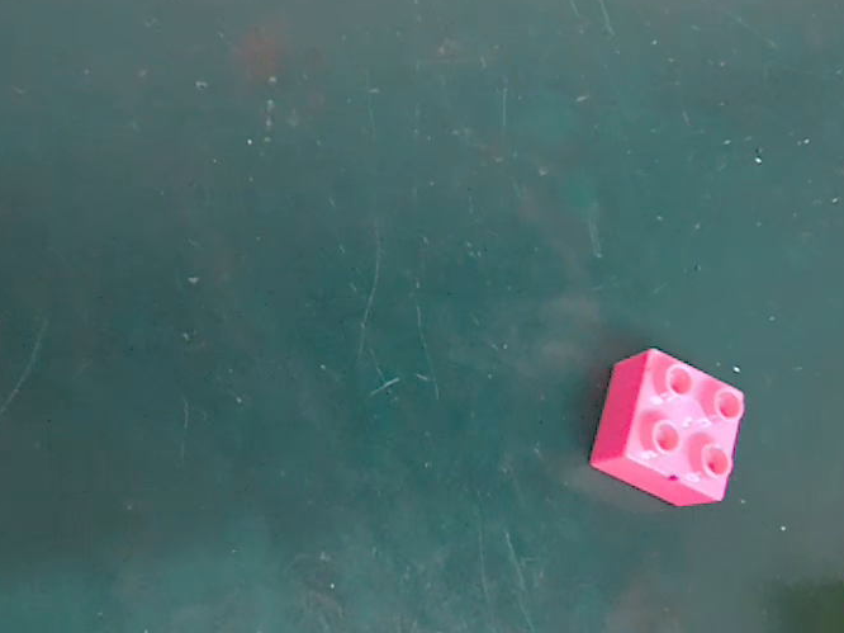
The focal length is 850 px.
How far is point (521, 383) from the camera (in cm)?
24.6
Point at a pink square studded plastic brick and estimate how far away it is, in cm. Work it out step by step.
Position in the image: (669, 423)
Opposite edges: (604, 411), (733, 444)
Apparent size = √((733 - 604)² + (444 - 411)²) = 133 px
Real size ≈ 3.5 cm
Depth = focal length × real size / apparent size = 850 × 3.5 / 133 = 22.4 cm
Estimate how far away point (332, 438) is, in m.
0.229
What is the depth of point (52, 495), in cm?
20.9
